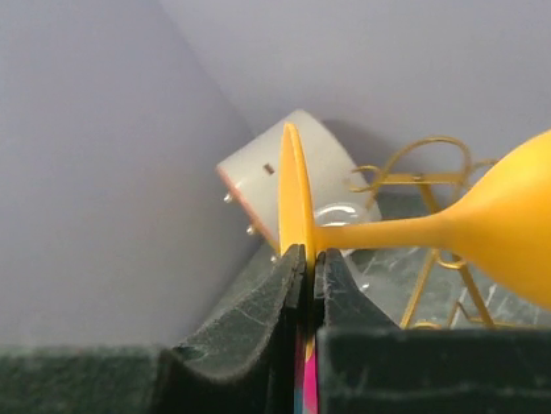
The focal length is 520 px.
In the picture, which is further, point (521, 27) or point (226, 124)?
point (226, 124)

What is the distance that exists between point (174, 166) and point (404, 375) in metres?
0.959

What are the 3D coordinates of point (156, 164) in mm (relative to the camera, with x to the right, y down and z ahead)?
(-209, -77, 948)

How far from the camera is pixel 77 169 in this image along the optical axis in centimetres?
86.0

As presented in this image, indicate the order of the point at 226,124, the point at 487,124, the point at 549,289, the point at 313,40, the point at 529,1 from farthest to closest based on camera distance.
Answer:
the point at 226,124 > the point at 313,40 > the point at 487,124 > the point at 529,1 > the point at 549,289

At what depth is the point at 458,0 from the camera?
58.2cm

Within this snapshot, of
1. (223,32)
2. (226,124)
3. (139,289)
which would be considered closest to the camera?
(223,32)

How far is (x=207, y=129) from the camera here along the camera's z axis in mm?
1013

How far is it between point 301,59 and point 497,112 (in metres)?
0.320

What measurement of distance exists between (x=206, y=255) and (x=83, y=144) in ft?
1.019

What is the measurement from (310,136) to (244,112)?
29.4 centimetres

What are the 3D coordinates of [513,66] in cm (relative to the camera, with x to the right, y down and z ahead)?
(29.3, -17.3, 60.5)

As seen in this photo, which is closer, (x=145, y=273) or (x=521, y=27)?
(x=521, y=27)

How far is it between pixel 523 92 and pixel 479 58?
0.073 m

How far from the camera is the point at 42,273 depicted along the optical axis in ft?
2.748

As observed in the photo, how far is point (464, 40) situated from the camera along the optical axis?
0.619m

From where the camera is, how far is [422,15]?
62.6 centimetres

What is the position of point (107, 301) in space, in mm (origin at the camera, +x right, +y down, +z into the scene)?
(-279, 157, 908)

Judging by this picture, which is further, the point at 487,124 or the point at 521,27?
the point at 487,124

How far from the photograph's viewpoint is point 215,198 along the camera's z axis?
3.409ft

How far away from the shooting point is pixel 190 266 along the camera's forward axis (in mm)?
1011

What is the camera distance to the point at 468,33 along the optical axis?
0.607 meters

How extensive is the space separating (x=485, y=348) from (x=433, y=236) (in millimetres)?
134
